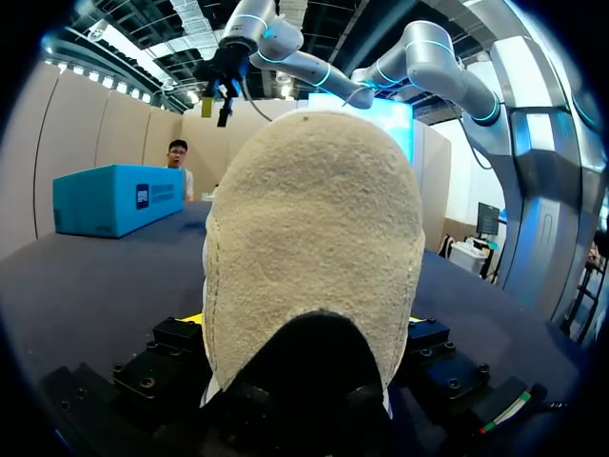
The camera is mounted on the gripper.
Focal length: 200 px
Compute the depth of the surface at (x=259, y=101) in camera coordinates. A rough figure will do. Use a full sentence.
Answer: The distance between the lens and the surface at (x=259, y=101) is 2.0 m.
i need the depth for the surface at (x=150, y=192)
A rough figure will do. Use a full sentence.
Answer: The surface at (x=150, y=192) has a depth from the camera of 0.4 m.
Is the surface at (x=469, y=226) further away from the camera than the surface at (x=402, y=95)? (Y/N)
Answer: N
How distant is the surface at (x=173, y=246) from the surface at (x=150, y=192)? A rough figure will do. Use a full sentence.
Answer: The segment joining the surface at (x=150, y=192) and the surface at (x=173, y=246) has a length of 0.2 m.
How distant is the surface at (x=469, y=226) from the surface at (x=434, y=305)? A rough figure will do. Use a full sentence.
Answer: Between the surface at (x=434, y=305) and the surface at (x=469, y=226), the distance is 2.8 m.
